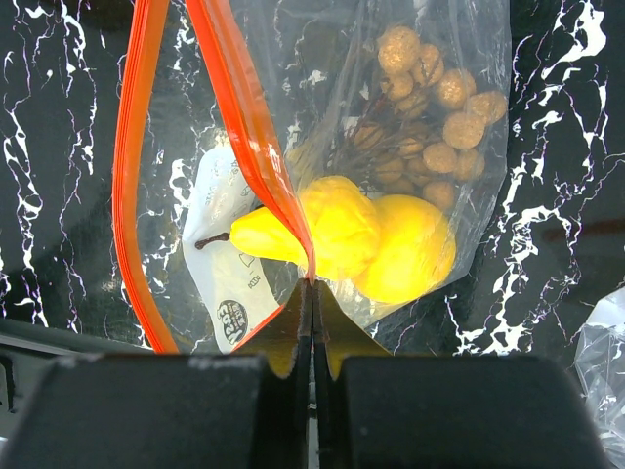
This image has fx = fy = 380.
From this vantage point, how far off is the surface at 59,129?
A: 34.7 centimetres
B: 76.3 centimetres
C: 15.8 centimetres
A
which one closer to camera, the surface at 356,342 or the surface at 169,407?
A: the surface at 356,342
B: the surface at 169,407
B
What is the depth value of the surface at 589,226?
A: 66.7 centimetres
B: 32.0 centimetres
B
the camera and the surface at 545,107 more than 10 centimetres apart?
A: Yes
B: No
A
